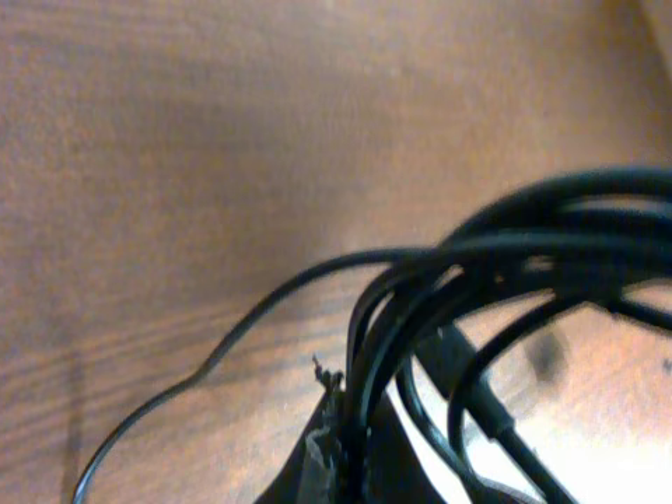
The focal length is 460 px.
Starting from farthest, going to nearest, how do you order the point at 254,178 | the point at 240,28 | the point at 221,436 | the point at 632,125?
the point at 632,125 → the point at 240,28 → the point at 254,178 → the point at 221,436

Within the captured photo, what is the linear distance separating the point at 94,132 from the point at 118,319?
3.19 inches

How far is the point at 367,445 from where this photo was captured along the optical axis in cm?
7.0

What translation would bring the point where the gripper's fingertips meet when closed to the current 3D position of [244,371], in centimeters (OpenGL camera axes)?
(-4.6, -2.0, -11.2)

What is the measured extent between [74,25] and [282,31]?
0.361ft

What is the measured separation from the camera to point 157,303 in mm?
196

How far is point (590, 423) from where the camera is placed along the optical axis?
340 millimetres

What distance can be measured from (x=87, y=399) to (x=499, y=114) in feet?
1.16

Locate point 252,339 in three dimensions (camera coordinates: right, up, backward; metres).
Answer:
(-0.038, -0.041, -0.213)

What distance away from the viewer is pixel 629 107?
1.834ft

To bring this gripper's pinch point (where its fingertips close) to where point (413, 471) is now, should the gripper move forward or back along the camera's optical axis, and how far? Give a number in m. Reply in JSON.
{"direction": "back", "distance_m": 0.032}

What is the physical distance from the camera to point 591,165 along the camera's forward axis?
1.487 feet

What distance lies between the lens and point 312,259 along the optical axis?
0.24 meters

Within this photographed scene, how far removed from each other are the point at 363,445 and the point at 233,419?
0.14 m

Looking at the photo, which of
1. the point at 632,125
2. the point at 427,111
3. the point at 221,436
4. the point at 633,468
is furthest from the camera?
the point at 632,125

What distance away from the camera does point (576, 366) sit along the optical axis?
0.35 metres

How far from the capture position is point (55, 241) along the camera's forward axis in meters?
0.18

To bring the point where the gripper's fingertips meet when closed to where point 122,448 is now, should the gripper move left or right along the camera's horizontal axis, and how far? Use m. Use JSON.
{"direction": "left", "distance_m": 0.085}

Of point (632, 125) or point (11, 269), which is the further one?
point (632, 125)

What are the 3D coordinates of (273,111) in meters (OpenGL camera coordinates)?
(-0.034, 0.078, -0.253)

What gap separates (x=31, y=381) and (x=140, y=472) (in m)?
0.05

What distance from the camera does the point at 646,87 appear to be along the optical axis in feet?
2.01

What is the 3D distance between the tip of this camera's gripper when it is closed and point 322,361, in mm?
136

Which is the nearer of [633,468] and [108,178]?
[108,178]

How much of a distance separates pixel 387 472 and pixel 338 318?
7.02 inches

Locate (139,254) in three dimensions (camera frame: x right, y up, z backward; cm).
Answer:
(-8.3, -0.1, -19.7)

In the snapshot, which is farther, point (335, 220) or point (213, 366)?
point (335, 220)
